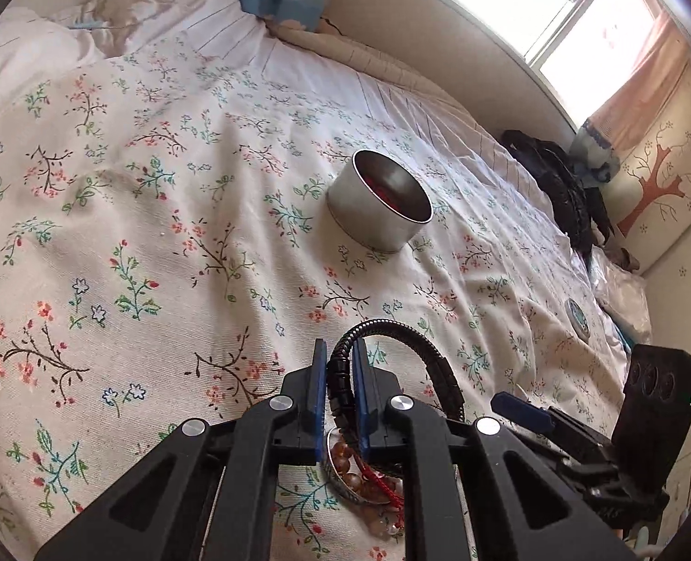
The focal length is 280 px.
> how far away is pixel [482, 67] from the camera in this shot
0.790 m.
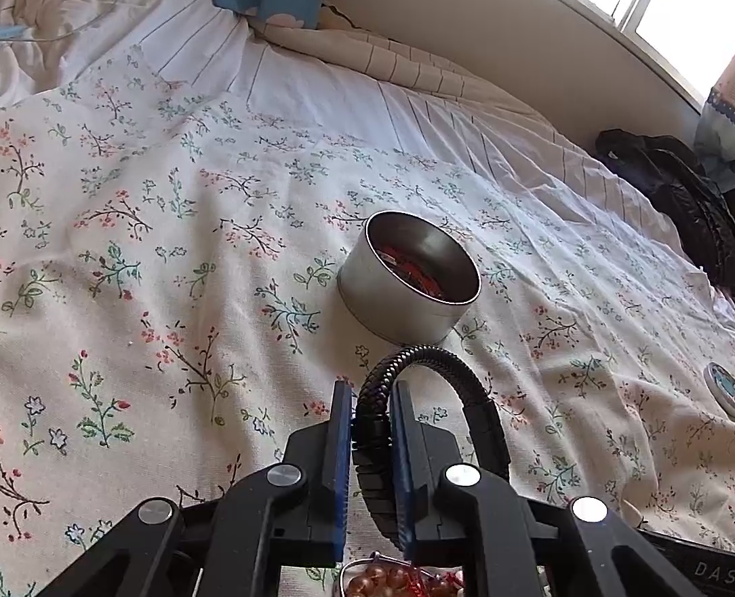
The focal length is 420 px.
> how far away is pixel [578, 23] from the camera in this shot
0.892 m.
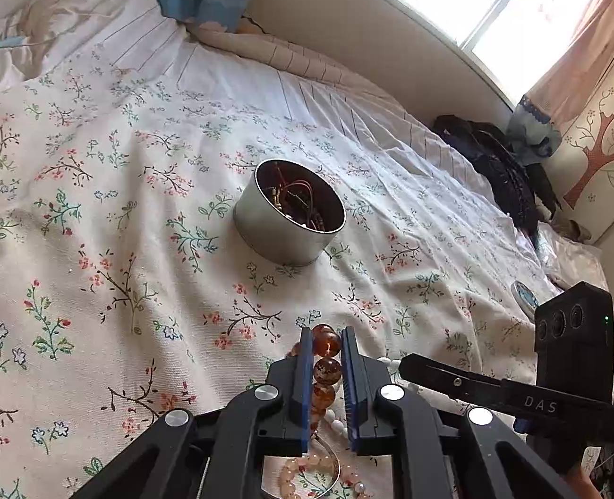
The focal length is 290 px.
> how far away is pixel [122, 234] from the camera in this shot
0.197 m.
